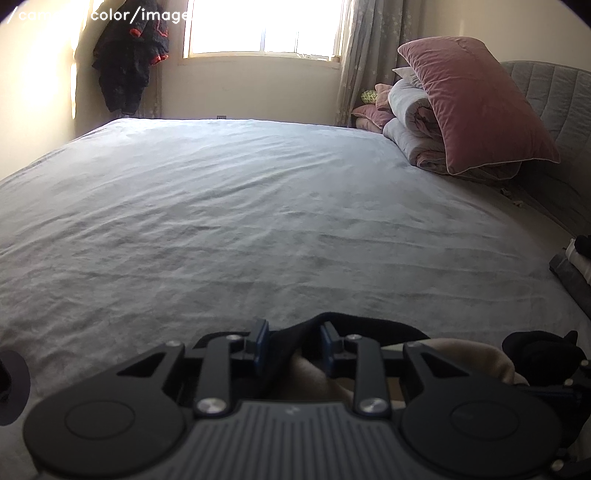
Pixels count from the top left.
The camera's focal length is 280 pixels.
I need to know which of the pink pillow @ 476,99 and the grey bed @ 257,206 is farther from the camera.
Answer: pink pillow
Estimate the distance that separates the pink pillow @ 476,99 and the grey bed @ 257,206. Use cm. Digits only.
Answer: 73.7
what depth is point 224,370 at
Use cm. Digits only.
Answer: 7.7
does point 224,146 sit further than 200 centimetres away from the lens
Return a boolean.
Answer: False
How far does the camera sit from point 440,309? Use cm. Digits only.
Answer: 28.8
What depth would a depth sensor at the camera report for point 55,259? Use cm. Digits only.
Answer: 27.9
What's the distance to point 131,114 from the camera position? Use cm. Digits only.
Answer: 174.8
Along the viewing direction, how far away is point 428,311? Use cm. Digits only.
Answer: 28.2
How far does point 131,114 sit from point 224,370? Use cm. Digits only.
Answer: 244.4
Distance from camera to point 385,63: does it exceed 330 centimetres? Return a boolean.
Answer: False
